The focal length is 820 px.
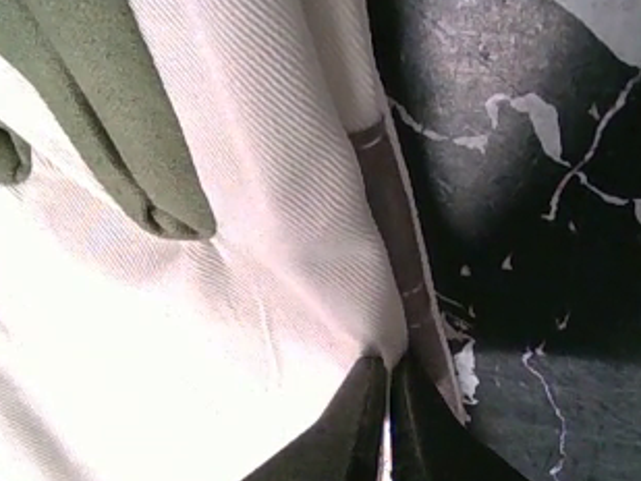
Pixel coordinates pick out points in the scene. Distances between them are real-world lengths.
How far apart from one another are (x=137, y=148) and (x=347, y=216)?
0.03m

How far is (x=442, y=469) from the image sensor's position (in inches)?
3.55

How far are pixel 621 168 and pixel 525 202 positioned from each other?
16 millimetres

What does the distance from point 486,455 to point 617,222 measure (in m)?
0.04

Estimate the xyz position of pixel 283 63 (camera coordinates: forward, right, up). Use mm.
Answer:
(103, -4, 22)

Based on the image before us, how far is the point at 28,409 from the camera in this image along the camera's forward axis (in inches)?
7.89

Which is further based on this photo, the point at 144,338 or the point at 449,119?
the point at 144,338

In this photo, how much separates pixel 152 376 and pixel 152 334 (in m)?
0.01

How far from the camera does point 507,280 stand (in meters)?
0.13

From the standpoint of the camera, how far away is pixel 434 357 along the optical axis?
0.15 metres

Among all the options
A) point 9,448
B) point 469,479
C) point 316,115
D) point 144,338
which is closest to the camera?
point 469,479

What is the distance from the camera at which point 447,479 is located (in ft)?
0.28

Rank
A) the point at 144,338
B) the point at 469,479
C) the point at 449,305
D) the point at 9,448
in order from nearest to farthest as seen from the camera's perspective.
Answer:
the point at 469,479 → the point at 449,305 → the point at 144,338 → the point at 9,448

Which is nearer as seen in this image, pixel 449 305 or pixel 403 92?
pixel 403 92

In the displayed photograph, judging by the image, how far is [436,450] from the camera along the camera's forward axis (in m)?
0.10

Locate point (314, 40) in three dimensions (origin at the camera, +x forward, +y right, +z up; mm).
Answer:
(106, -1, 26)

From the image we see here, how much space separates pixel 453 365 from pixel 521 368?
0.01m

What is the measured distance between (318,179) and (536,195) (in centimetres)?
3.2

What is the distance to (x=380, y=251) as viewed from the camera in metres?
0.12

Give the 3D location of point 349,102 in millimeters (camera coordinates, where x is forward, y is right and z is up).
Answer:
(112, 4, 19)

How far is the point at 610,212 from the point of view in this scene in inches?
4.45

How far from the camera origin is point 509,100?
11.0 centimetres

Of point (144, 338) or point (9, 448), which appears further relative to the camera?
point (9, 448)
